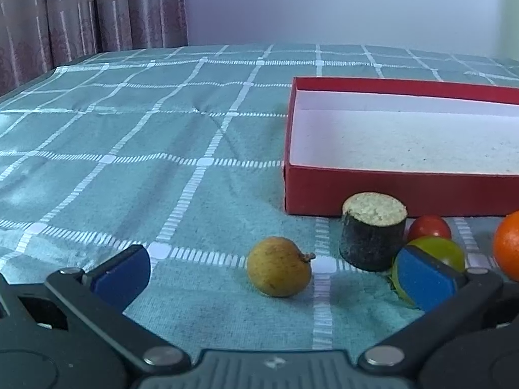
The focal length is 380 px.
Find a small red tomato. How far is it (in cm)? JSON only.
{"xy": [427, 225], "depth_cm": 18.3}
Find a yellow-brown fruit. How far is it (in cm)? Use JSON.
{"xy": [278, 269], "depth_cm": 16.1}
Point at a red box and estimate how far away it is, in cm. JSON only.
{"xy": [443, 148], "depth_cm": 30.3}
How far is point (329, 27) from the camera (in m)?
1.20
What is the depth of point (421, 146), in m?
0.30
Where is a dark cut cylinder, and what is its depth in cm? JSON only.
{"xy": [374, 219], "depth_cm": 17.6}
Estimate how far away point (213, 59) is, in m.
0.58
